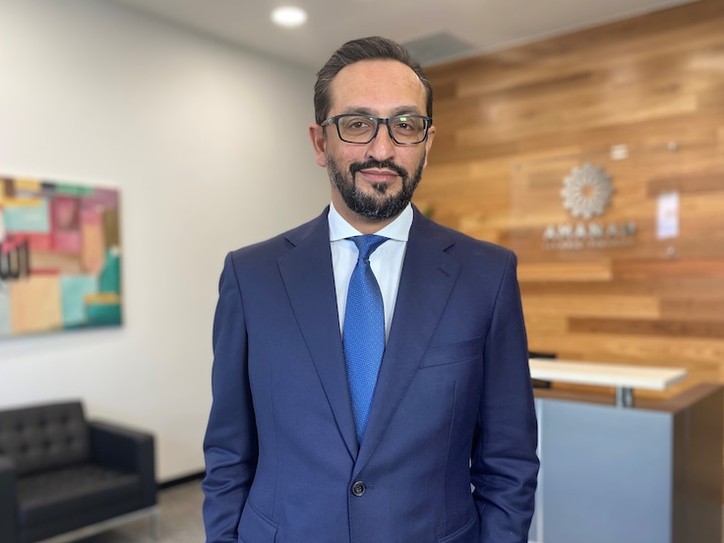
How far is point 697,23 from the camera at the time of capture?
14.5 feet

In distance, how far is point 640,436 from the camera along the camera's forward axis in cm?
229

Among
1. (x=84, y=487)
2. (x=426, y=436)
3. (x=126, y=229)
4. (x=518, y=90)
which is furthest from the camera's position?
(x=518, y=90)

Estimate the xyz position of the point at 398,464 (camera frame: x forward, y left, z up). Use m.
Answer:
(1.17, -0.07, -0.36)

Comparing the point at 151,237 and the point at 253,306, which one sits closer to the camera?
the point at 253,306

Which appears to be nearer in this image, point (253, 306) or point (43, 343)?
point (253, 306)

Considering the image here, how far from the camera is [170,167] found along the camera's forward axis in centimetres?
479

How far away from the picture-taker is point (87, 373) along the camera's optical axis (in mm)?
4254

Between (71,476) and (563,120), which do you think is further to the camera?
(563,120)

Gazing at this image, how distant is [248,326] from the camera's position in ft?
4.28

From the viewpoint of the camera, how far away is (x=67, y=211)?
4.16 meters

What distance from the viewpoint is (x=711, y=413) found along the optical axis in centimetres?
263

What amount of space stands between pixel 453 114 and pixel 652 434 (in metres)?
4.18

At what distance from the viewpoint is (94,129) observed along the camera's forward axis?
4.33m

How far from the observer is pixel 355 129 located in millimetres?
1226

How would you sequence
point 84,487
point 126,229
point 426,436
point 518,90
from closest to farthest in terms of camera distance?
1. point 426,436
2. point 84,487
3. point 126,229
4. point 518,90

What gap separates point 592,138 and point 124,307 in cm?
379

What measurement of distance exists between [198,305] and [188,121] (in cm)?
144

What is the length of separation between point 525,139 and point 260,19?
239 cm

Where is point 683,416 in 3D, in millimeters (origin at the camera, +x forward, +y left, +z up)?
(2322, -1215, -549)

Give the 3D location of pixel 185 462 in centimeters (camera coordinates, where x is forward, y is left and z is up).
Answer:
(487, 136, -148)

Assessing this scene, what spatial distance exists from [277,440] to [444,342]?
1.26 ft

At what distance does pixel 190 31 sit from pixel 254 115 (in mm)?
833
